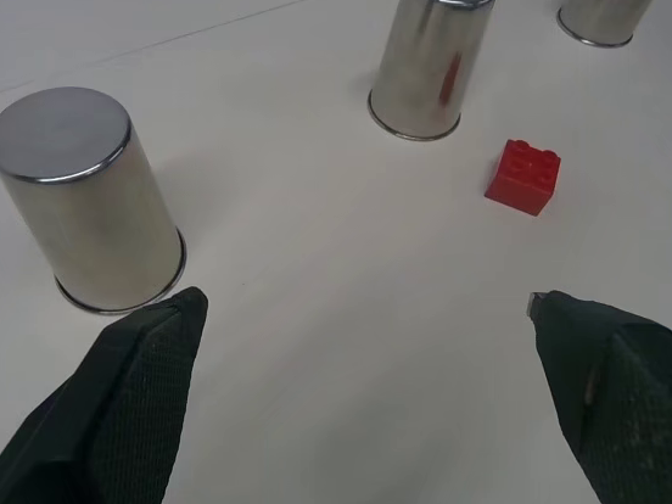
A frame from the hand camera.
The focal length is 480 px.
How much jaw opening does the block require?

about 3.2 cm

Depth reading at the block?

about 25.8 cm

